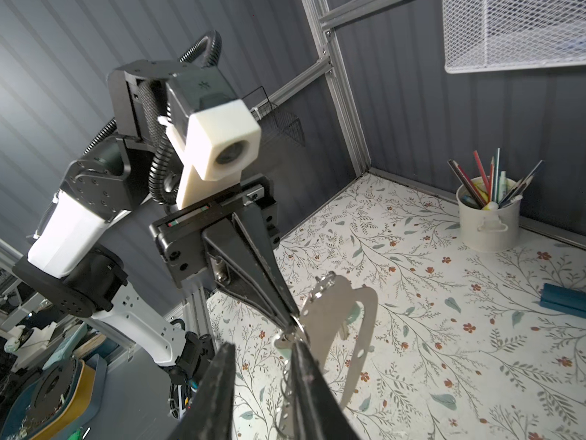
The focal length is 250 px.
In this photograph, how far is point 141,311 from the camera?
1.418 feet

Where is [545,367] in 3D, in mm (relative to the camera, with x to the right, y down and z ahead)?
(363, 201, 414)

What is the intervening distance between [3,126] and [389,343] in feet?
3.052

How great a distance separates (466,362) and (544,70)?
1.478 ft

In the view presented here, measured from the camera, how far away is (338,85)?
79.2 centimetres

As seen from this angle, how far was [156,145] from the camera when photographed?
7.78 inches

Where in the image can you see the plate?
(339, 316)

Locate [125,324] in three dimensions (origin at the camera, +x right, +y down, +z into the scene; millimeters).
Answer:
(-299, 173, 406)

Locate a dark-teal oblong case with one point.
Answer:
(583, 301)

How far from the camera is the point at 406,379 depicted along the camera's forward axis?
461mm

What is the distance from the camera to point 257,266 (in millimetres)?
158

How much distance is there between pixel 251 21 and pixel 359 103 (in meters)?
0.393

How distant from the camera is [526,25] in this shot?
0.320 m

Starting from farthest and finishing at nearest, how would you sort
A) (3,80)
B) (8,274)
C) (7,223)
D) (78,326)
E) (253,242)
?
(78,326), (8,274), (7,223), (3,80), (253,242)

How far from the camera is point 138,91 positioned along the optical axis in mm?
176

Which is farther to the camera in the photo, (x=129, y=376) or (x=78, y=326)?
(x=78, y=326)

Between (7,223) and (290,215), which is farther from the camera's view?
(290,215)

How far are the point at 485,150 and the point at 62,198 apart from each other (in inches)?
29.76

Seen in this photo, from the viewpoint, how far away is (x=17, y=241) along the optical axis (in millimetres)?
552
